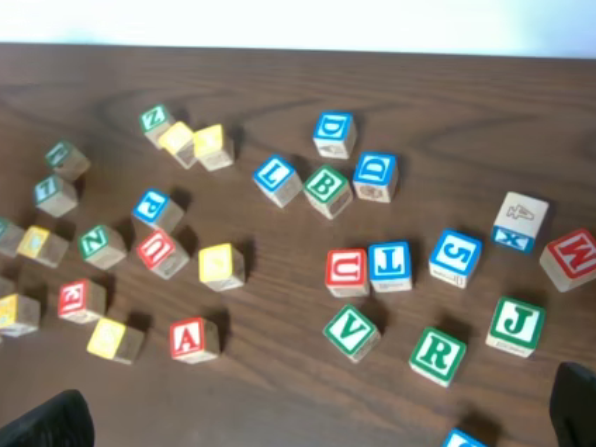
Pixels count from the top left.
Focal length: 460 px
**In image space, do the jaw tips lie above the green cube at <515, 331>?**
no

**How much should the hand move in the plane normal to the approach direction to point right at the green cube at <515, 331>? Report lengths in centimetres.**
right: 14.0 cm, then down: 10.5 cm

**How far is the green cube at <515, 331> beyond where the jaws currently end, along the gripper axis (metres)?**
0.185 m

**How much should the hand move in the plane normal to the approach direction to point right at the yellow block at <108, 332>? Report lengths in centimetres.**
left: 17.4 cm, then down: 15.9 cm

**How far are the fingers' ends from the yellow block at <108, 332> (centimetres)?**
34.9 cm

